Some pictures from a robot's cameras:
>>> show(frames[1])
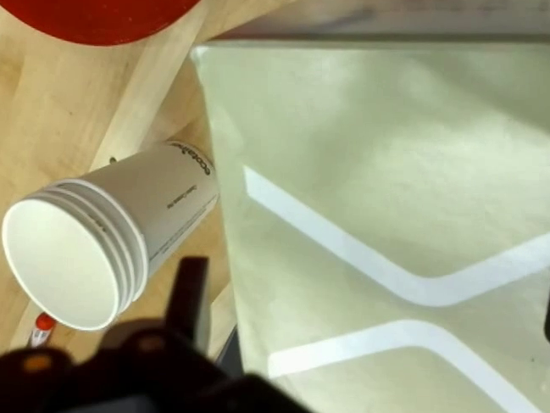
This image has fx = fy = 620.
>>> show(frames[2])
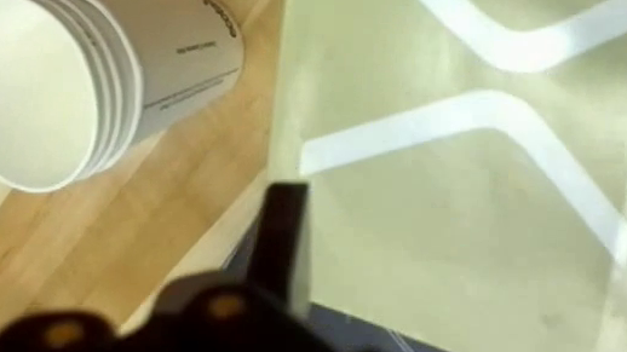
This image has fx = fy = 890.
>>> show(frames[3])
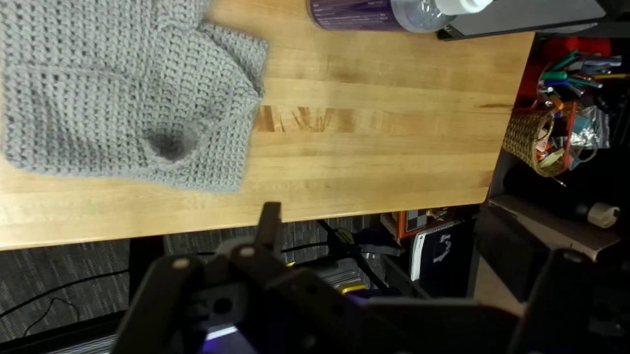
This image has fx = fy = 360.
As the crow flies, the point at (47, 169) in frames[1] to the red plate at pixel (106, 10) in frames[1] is 16.4 cm.
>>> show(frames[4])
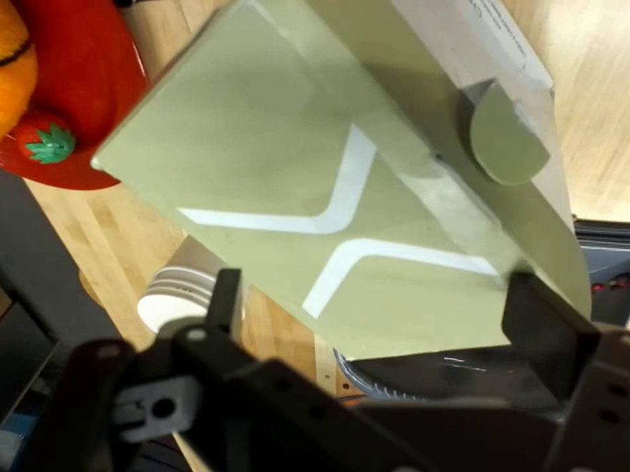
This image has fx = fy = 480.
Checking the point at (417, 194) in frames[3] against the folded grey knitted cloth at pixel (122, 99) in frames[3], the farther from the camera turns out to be the point at (417, 194) in frames[3].
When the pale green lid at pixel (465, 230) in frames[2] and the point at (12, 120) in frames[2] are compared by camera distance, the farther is the point at (12, 120) in frames[2].
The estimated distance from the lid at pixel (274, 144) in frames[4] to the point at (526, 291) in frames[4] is 8.9 cm.
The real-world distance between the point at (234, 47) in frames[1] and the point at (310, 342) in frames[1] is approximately 9.5 cm.
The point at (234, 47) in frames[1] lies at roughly 16.6 cm from the camera.
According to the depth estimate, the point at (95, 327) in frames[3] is 41.6 cm from the camera.
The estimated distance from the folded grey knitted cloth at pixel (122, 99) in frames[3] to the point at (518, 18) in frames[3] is 31.1 cm.
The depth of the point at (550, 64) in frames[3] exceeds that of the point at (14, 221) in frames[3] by 47.0 cm.
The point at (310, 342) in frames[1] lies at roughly 19.9 cm from the camera.
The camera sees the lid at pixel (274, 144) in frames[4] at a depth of 14.6 cm.
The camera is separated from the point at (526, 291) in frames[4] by 15.0 cm.
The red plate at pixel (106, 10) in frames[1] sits 36.0 cm from the camera.
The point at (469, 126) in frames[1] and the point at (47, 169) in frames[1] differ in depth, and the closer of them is the point at (469, 126) in frames[1].
